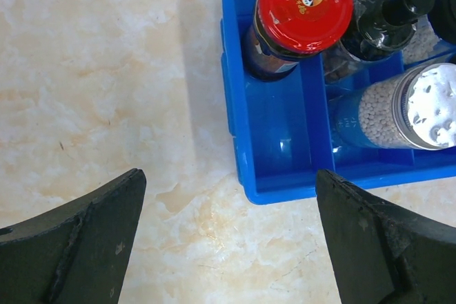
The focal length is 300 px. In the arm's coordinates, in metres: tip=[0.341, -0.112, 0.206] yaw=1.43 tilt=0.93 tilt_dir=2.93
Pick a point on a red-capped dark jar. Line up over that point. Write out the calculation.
Red-capped dark jar: pixel (302, 16)
Spot straight below the gripper: (212, 165)
Gap right in the picture ~ 0.053 m
Gap up in the picture ~ 0.104 m
Picture right, in the arm's axes = (cos(yaw), sin(yaw)) = (cos(1.43), sin(1.43)) = (0.140, 0.990)
Picture up, in the arm's axes = (-sin(yaw), cos(yaw)) = (-0.990, 0.140)
Move = gap right * picture right + gap up * picture up = 0.053 * (0.140, 0.990) + 0.104 * (-0.990, 0.140) = (-0.096, 0.067) m
New position = tip + move = (0.341, -0.112) + (-0.096, 0.067) = (0.245, -0.045) m
Length of the move = sqrt((-0.096)**2 + 0.067**2) = 0.117 m
Lined up before the move (within 0.02 m)? 0.117 >= 0.02, so no
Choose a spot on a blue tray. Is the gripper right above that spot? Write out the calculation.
Blue tray: pixel (278, 110)
Spot straight below the gripper: (212, 165)
Gap right in the picture ~ 0.074 m
Gap up in the picture ~ 0.062 m
Picture right, in the arm's axes = (cos(yaw), sin(yaw)) = (cos(1.43), sin(1.43)) = (0.140, 0.990)
Picture up, in the arm's axes = (-sin(yaw), cos(yaw)) = (-0.990, 0.140)
Move = gap right * picture right + gap up * picture up = 0.074 * (0.140, 0.990) + 0.062 * (-0.990, 0.140) = (-0.051, 0.082) m
New position = tip + move = (0.341, -0.112) + (-0.051, 0.082) = (0.290, -0.030) m
Length of the move = sqrt((-0.051)**2 + 0.082**2) = 0.097 m
Lined up (within 0.02 m)? 0.097 >= 0.02, so no
